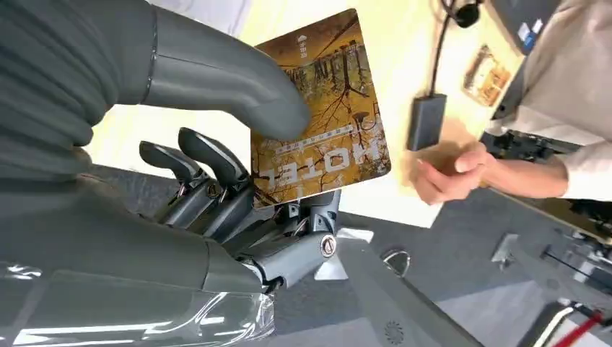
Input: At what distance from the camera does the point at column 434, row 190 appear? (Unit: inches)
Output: Around 16.5 in.
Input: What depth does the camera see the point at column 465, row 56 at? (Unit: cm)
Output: Roughly 41.5 cm from the viewpoint.
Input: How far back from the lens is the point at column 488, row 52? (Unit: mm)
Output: Roughly 426 mm.
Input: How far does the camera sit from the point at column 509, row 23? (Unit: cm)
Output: Looks like 41.4 cm.
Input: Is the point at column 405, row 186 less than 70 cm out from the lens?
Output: Yep.
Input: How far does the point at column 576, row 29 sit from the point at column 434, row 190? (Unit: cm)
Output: Straight line: 55.4 cm.
